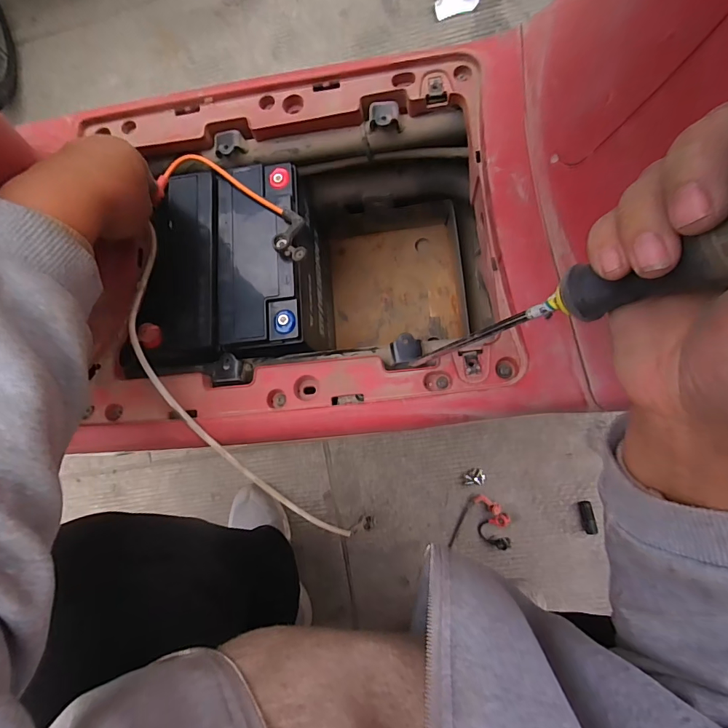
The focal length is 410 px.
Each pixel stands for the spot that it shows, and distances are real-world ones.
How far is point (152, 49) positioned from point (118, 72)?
2.78 inches

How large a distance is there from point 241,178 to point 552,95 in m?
0.26

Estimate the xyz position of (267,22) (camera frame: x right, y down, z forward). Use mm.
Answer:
(-156, -554, 666)

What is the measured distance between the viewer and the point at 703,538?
0.571ft

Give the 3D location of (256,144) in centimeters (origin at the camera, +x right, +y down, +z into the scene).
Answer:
(-10.3, -21.1, 39.4)

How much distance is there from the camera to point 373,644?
0.26m

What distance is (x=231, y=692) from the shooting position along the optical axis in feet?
0.69

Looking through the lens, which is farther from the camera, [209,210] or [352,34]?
[352,34]

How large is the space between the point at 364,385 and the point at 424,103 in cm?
26.0

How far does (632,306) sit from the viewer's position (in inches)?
6.58

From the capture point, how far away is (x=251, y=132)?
1.281 feet

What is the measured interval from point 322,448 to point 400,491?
14.0 cm

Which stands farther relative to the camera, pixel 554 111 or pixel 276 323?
pixel 276 323

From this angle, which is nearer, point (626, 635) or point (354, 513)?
point (626, 635)

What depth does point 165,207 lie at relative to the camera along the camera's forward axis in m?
0.39

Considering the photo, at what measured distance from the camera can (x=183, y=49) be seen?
0.68 metres

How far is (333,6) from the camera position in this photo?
25.70 inches

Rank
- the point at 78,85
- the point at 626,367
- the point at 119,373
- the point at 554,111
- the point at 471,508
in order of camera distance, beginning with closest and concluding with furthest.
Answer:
the point at 626,367, the point at 554,111, the point at 119,373, the point at 471,508, the point at 78,85

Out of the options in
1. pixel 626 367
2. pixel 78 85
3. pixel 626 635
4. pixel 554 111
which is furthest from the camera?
pixel 78 85

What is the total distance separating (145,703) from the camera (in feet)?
0.63

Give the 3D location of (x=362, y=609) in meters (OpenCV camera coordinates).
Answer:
(-0.003, 0.384, 0.641)

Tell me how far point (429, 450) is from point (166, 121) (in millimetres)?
524

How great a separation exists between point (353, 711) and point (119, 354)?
31.1 centimetres
